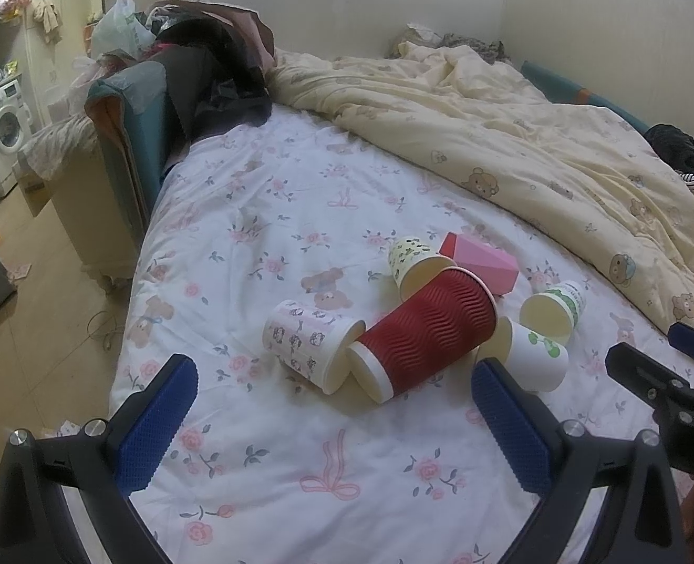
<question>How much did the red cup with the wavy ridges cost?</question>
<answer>I can't tell the red cup's price from what I see.</answer>
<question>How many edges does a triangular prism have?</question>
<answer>Nine edges</answer>
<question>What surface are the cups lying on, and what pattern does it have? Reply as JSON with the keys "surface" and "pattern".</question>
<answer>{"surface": "bed with a white sheet", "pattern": "pink flowers, bows and bears"}</answer>
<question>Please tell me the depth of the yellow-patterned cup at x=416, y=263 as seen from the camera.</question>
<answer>Around 12.5 in.</answer>
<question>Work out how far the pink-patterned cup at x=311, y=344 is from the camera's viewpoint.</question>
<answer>Around 9.8 in.</answer>
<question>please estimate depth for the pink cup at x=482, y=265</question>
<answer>Around 14.0 in.</answer>
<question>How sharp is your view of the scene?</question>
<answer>Slightly soft and hazy</answer>
